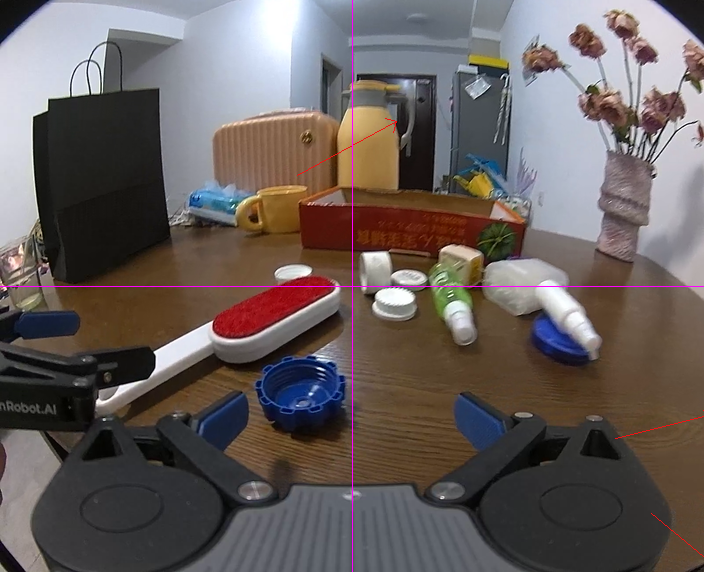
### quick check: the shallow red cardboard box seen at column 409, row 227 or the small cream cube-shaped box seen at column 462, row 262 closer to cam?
The small cream cube-shaped box.

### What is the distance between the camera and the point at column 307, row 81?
2680 millimetres.

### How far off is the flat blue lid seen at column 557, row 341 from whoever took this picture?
238 millimetres.

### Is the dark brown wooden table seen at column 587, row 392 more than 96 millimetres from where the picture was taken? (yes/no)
Yes.

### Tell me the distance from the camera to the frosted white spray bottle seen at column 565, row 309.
235 millimetres.

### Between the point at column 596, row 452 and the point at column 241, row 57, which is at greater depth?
The point at column 241, row 57.

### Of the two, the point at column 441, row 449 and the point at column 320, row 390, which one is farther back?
The point at column 320, row 390.

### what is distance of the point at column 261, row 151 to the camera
662 millimetres.

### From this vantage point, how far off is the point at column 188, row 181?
3021 millimetres.

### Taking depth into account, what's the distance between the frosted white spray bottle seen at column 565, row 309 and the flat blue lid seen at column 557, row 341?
28 millimetres.

